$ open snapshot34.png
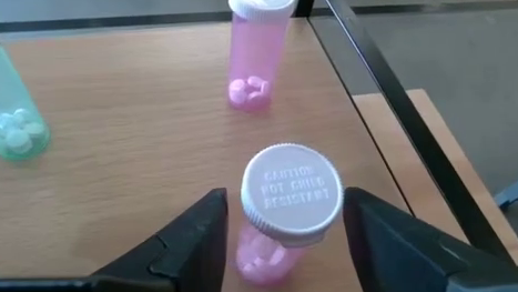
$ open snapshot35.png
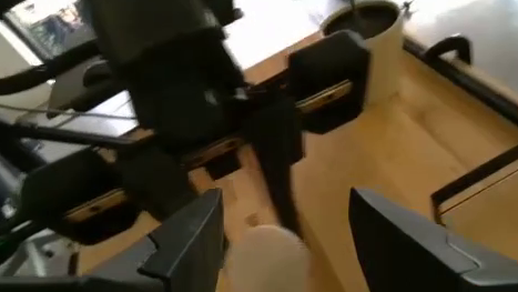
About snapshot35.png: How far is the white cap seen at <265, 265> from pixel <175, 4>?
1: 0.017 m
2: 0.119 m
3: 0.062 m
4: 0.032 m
2: 0.119 m
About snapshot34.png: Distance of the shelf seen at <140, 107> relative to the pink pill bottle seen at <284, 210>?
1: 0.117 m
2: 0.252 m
1: 0.117 m
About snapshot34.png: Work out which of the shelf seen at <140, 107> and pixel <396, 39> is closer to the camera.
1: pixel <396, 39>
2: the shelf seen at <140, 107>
2: the shelf seen at <140, 107>
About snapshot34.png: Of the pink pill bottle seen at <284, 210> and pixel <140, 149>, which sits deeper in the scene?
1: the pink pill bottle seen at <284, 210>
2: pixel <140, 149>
2: pixel <140, 149>
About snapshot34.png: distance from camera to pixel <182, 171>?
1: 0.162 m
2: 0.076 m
1: 0.162 m
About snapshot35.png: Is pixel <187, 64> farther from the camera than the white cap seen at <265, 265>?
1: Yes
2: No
1: Yes
